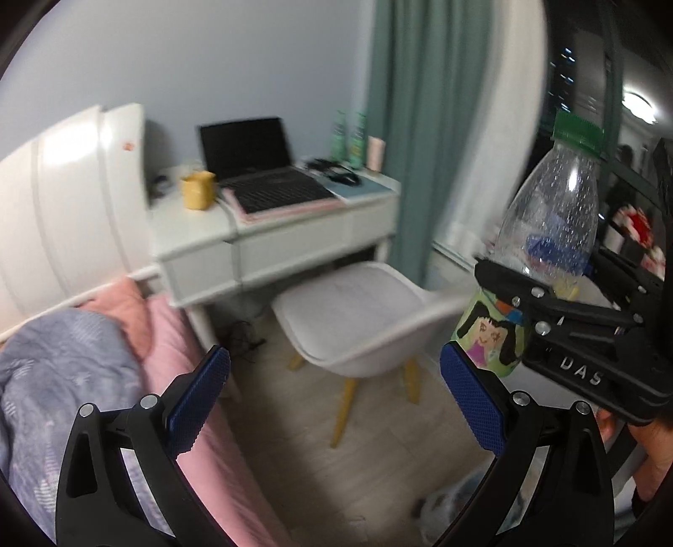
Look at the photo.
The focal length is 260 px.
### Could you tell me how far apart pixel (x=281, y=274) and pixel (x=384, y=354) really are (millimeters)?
324 mm

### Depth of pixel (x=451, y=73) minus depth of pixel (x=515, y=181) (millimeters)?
-170 mm

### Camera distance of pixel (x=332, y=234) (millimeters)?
690 mm

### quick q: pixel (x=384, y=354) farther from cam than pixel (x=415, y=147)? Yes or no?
no

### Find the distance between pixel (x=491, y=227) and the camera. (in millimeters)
718 mm

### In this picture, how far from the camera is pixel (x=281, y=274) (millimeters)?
657 mm

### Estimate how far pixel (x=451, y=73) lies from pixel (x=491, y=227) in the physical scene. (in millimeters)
491 mm

